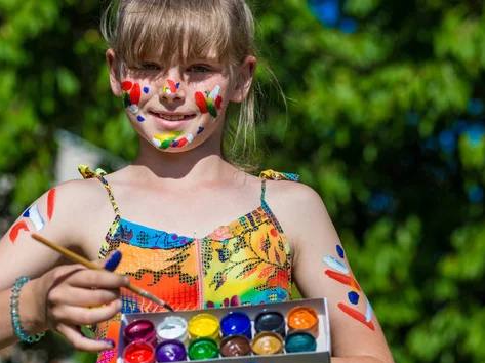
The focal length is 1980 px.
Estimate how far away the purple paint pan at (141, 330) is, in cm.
191.6
